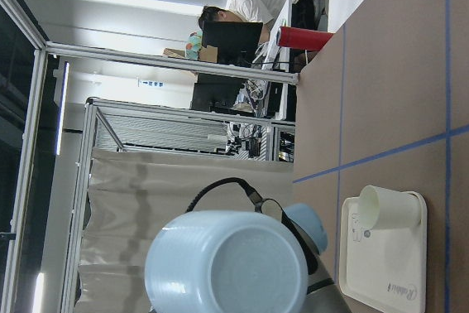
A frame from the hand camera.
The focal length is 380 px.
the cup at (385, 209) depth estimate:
0.62 meters
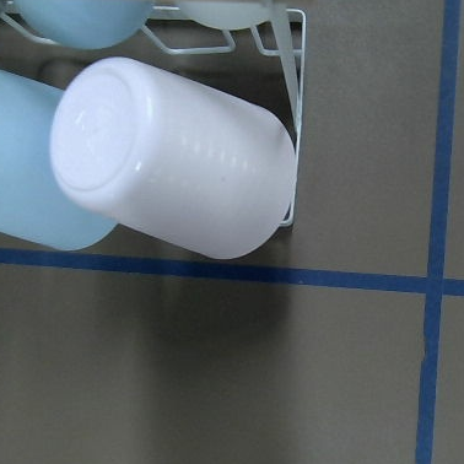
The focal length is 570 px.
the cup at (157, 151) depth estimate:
0.20 meters
